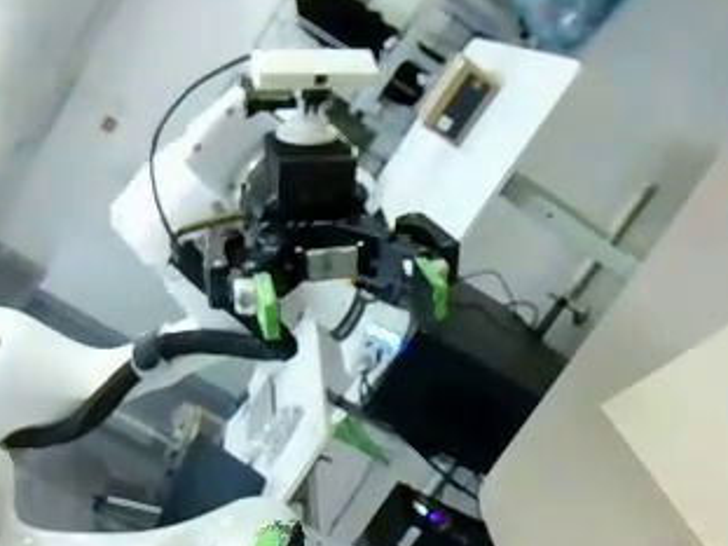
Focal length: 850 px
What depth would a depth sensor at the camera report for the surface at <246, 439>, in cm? 243 cm
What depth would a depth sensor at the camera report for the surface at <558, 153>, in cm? 351 cm
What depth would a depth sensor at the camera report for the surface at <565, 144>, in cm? 350 cm
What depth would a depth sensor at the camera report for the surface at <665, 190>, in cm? 259 cm
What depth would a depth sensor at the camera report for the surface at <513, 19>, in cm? 417 cm
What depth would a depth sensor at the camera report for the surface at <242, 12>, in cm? 518 cm
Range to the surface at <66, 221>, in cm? 532 cm
